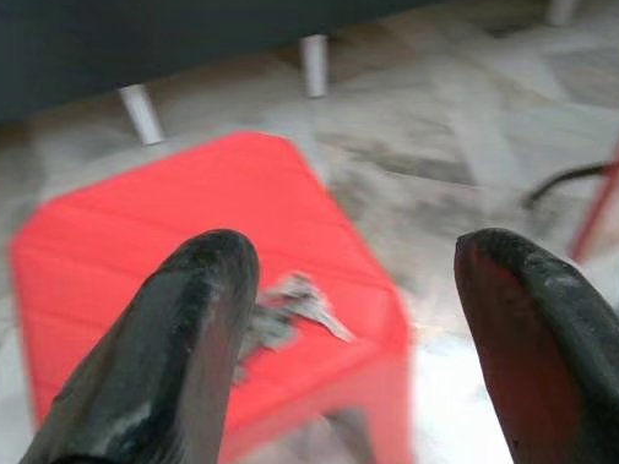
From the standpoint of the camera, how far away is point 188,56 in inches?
36.61

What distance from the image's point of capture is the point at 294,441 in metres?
0.741

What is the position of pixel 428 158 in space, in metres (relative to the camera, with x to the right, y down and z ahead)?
(0.265, -0.164, 1.084)

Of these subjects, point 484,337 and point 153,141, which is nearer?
point 484,337

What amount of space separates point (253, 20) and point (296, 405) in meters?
0.788

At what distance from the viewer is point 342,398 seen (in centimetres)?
36.4

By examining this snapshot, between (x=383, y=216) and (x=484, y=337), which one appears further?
(x=383, y=216)

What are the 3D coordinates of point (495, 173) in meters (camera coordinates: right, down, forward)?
(0.403, -0.127, 1.045)

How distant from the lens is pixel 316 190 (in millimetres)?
439

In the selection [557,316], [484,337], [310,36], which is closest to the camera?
[557,316]

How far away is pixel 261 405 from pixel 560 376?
28.6 cm

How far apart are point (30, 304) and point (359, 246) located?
0.843ft

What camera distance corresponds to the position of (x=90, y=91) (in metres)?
0.912

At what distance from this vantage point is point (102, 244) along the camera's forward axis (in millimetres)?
416

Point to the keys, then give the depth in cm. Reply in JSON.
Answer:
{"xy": [299, 307], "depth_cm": 35.4}

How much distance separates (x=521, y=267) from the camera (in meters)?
0.073

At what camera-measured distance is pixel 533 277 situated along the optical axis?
0.230ft

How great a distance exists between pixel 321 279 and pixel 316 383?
81mm
